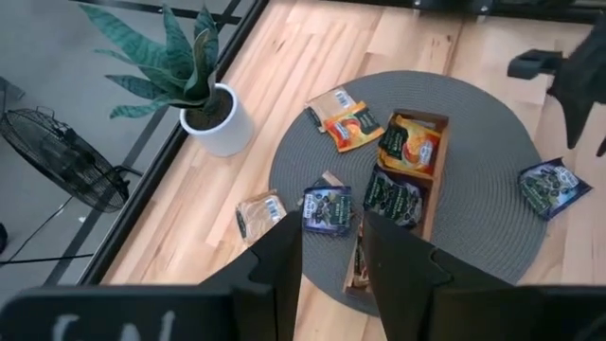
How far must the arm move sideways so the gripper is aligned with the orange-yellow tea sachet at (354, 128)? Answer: Right: 2.5 inches.
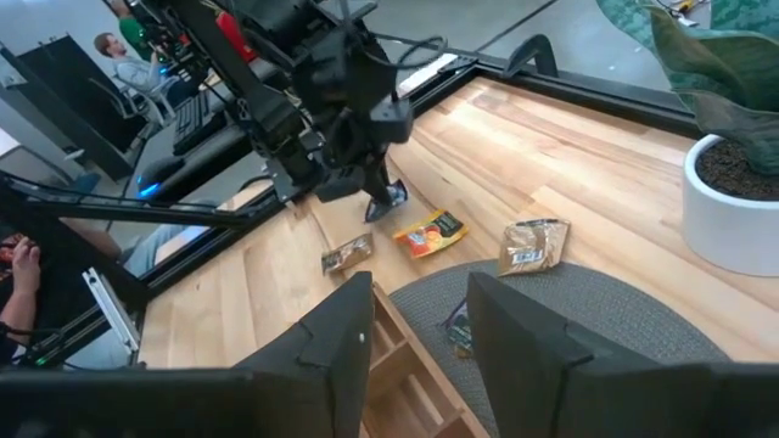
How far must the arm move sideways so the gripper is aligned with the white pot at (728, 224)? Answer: Right: 9.0 inches.
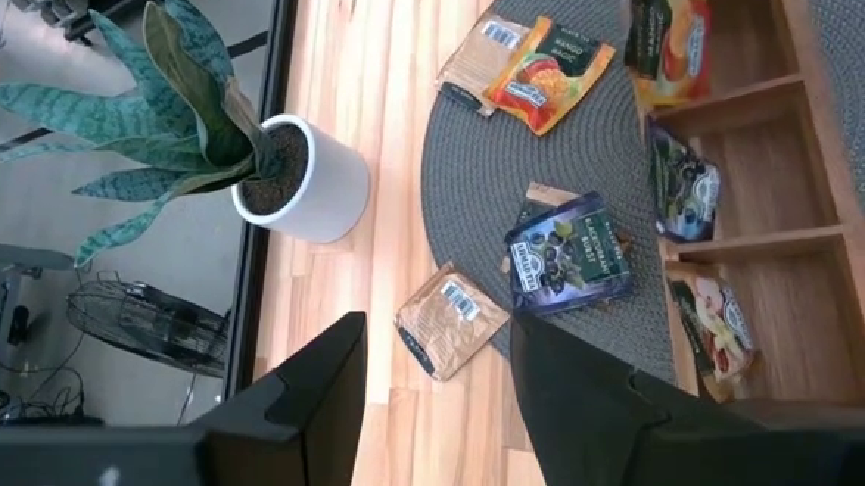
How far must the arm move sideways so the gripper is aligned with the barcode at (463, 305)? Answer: Right: 1.4 inches.
